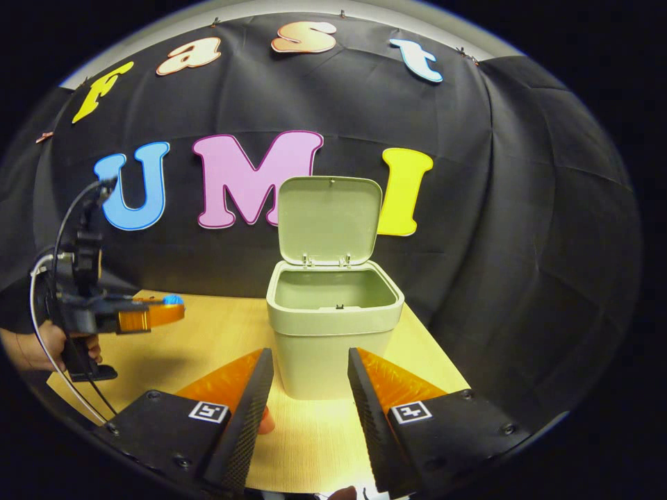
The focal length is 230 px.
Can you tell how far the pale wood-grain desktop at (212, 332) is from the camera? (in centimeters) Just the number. 54.1
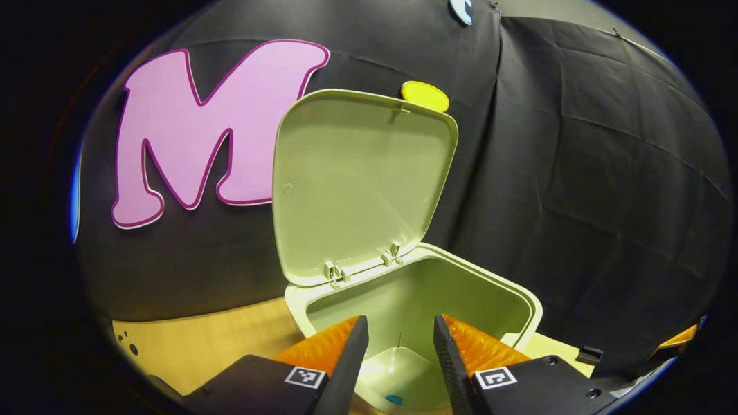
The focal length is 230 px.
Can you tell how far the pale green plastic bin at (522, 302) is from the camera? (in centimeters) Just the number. 17.2
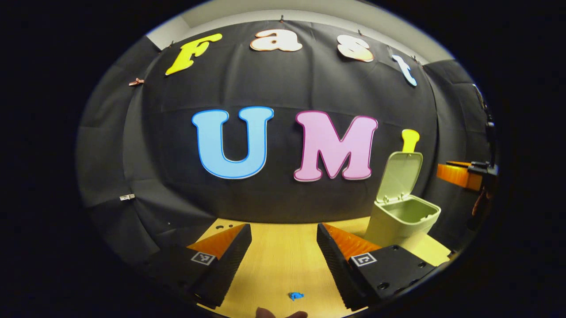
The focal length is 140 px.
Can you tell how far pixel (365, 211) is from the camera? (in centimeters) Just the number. 63.4
